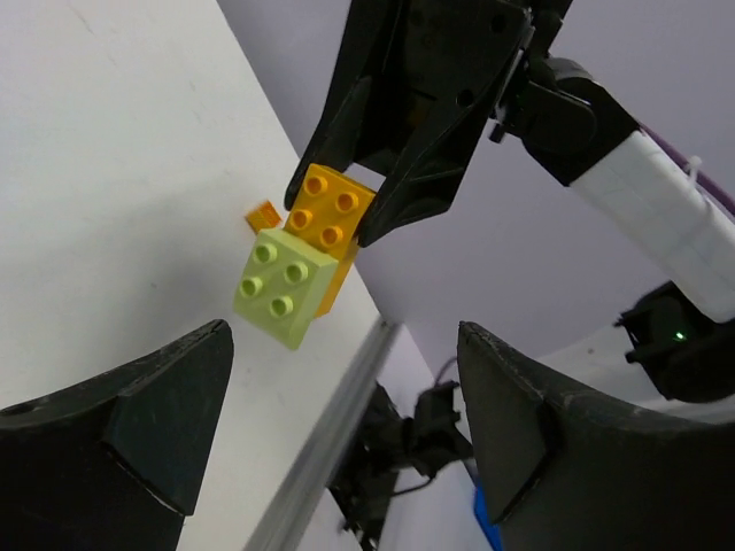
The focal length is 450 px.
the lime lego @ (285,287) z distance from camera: 18.5 centimeters
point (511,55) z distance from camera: 20.0 centimeters
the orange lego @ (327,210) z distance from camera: 19.5 centimeters
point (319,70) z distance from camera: 69.5 centimeters
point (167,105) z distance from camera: 47.9 centimeters
